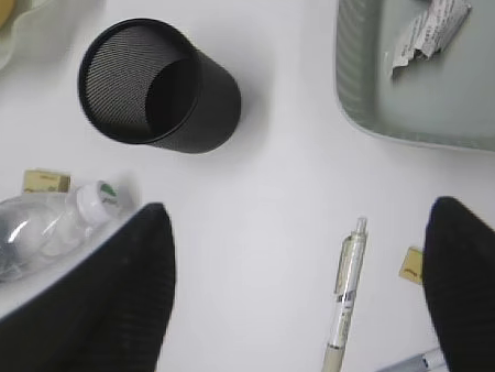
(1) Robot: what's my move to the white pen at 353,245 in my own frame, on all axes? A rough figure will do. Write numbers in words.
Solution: right by forty-three millimetres, down by one hundred seventy millimetres and forward by two hundred twenty-five millimetres
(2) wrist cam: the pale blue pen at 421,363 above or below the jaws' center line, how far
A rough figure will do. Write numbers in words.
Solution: down by two hundred thirty-six millimetres
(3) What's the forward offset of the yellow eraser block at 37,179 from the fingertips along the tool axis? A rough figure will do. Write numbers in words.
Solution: two hundred eighty-seven millimetres
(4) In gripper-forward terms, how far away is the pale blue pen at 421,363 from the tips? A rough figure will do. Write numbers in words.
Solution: one hundred seventy-eight millimetres
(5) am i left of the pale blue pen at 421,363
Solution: yes
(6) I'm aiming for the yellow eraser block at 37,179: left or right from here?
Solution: left
